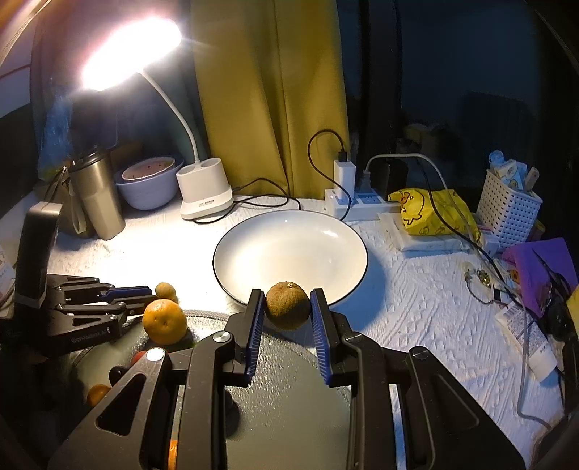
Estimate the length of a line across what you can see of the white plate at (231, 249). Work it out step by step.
Physical size ~ 17.9 cm
Edge pixels: (213, 256), (367, 257)
Size in the image = sqrt((367 - 213)**2 + (257 - 256)**2) = 154 px
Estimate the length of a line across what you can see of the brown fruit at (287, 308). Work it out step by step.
Physical size ~ 2.6 cm
Edge pixels: (287, 281), (287, 330)
Size in the image = 330 - 281 = 49 px
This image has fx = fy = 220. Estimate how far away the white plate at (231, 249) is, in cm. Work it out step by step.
Distance = focal length * physical size / size in the image = 220 * 17.9 / 154 = 25.6 cm
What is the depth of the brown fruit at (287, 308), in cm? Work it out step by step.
Distance = focal length * physical size / size in the image = 220 * 2.6 / 49 = 11.7 cm
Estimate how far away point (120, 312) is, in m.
0.14
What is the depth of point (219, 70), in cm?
27.9
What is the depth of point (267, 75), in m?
0.29
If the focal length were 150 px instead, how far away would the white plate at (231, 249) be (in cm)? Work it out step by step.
Distance = focal length * physical size / size in the image = 150 * 17.9 / 154 = 17.4 cm
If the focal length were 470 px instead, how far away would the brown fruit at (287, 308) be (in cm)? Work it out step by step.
Distance = focal length * physical size / size in the image = 470 * 2.6 / 49 = 24.9 cm
